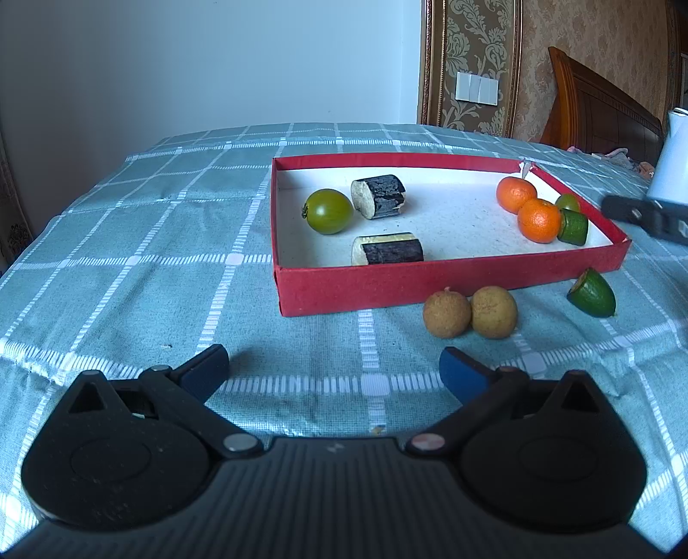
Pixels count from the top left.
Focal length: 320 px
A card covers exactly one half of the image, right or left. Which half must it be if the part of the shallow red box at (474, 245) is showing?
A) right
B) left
B)
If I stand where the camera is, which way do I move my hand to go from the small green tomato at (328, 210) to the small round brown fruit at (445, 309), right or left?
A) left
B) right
B)
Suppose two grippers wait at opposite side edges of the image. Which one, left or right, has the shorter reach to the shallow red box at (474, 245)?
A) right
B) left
A)
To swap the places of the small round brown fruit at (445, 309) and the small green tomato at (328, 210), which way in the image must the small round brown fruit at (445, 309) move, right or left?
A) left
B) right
A)
